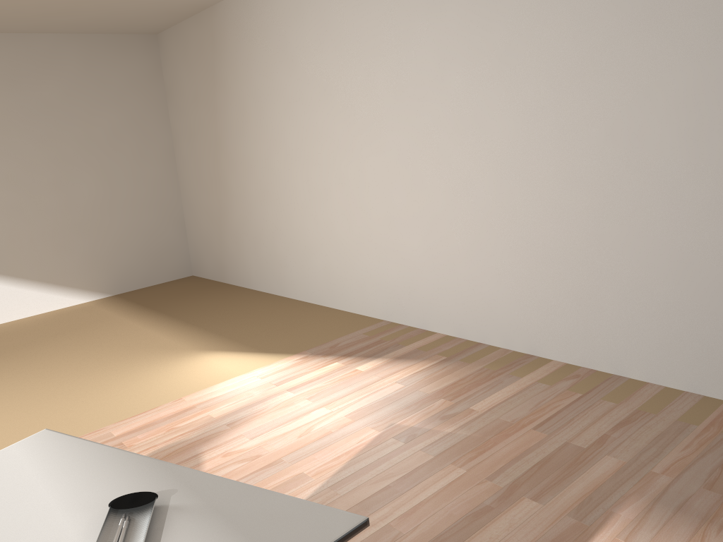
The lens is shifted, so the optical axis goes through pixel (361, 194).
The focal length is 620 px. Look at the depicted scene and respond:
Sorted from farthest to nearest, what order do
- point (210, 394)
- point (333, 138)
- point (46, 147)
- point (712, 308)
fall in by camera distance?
point (46, 147) → point (333, 138) → point (210, 394) → point (712, 308)

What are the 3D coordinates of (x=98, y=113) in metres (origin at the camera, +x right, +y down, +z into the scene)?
(-2.64, -0.81, 6.23)

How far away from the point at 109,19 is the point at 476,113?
12.5 feet

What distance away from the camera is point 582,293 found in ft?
10.4

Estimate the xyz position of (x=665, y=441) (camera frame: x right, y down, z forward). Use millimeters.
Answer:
(1191, 969, 2435)

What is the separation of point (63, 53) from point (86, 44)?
0.24 metres

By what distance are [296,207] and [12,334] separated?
2.66 m

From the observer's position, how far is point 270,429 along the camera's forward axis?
294 centimetres

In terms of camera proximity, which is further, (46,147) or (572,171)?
(46,147)

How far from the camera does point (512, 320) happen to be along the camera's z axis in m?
3.53

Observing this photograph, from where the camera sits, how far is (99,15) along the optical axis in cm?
545

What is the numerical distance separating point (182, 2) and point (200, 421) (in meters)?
3.65

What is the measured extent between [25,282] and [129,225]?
1.09 meters

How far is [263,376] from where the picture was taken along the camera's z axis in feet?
11.9

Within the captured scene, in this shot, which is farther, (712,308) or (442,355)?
(442,355)

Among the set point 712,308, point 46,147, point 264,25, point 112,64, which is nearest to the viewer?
point 712,308

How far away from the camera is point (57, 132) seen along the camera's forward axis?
5990 mm

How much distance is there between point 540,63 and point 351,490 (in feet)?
7.10

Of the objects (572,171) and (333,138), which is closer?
(572,171)

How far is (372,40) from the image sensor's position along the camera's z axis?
406 cm

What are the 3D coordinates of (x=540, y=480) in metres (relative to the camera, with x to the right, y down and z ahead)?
(0.66, 1.05, 2.28)

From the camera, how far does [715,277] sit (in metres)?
2.65

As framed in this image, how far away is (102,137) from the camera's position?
6257 mm
